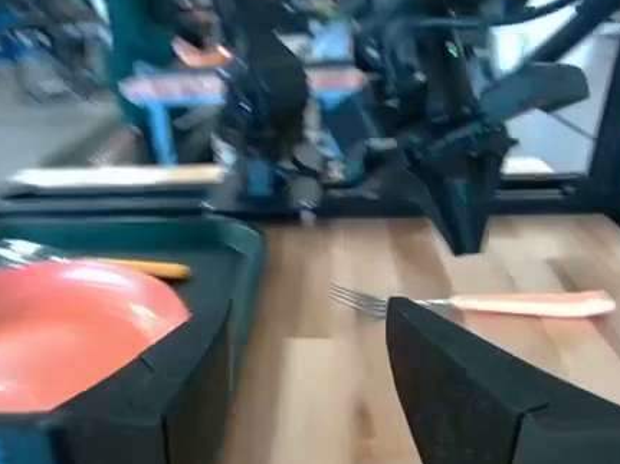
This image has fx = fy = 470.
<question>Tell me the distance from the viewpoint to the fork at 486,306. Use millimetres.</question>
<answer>376 mm.</answer>
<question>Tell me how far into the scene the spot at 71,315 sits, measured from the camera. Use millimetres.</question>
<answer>355 mm.</answer>
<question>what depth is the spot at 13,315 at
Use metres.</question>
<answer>0.35 m.</answer>
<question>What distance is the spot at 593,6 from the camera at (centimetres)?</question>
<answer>44 cm.</answer>
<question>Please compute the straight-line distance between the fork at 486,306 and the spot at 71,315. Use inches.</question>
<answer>13 in.</answer>
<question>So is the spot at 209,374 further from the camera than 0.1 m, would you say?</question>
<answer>No.</answer>
